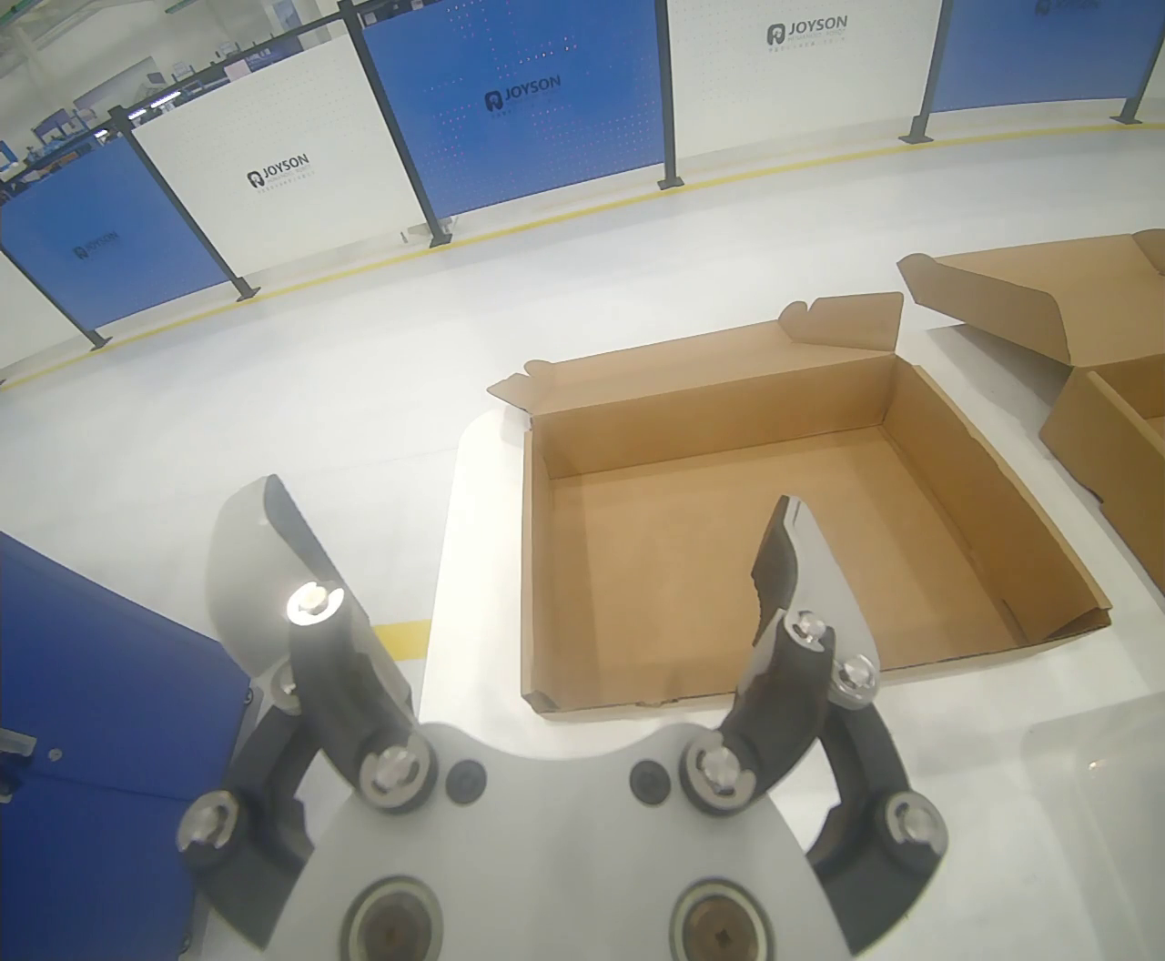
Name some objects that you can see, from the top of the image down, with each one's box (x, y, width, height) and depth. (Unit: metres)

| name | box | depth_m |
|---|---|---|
| blue barrier panel | [365, 0, 299, 217] | 2.278 |
| white barrier panel | [669, 0, 271, 157] | 2.190 |
| white barrier panel | [137, 36, 286, 239] | 2.466 |
| open cardboard box | [490, 293, 618, 419] | 0.401 |

